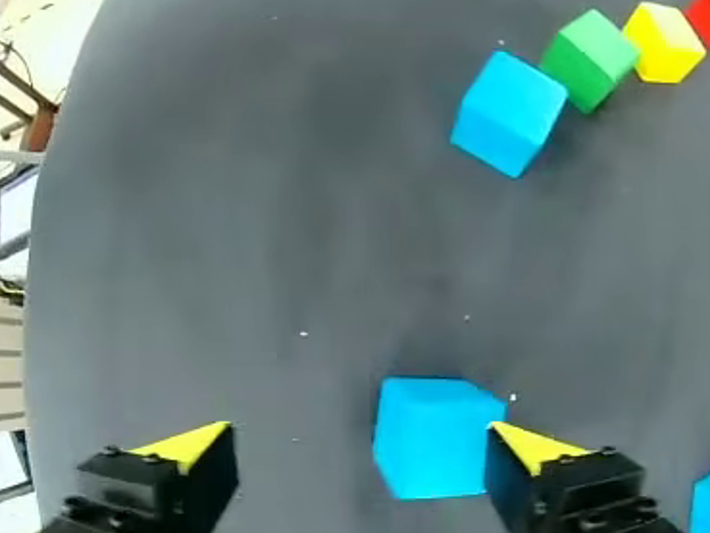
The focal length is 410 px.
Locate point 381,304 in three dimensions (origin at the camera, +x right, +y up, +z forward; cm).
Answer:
(0.9, -1.3, 13.8)

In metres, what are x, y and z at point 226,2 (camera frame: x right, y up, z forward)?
(-0.068, 0.137, 0.172)

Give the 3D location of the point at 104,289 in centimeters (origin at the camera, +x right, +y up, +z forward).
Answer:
(-10.6, -0.9, 14.8)

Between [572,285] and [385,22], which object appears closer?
[572,285]

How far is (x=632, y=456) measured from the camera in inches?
4.67

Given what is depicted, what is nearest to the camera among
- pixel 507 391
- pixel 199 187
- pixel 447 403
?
pixel 447 403

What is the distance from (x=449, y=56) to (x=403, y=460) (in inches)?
6.07

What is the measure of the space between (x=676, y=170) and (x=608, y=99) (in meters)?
0.045

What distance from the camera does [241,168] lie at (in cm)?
15.2

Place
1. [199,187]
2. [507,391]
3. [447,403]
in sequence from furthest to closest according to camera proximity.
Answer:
[199,187], [507,391], [447,403]

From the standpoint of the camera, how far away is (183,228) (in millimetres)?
149

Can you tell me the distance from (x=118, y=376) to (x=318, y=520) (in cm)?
9.7

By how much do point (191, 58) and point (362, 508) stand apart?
20.6 cm

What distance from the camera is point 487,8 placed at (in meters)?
0.158

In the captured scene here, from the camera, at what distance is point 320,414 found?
133 millimetres

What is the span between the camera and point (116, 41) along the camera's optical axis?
0.577 ft

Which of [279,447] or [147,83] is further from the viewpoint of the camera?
[147,83]

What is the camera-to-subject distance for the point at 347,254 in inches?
5.59

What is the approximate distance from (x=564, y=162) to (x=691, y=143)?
80 mm

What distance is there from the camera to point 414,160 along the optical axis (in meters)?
0.146

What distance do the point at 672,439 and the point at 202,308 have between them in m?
0.195

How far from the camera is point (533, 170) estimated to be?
142 millimetres

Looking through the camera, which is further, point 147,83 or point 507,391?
point 147,83
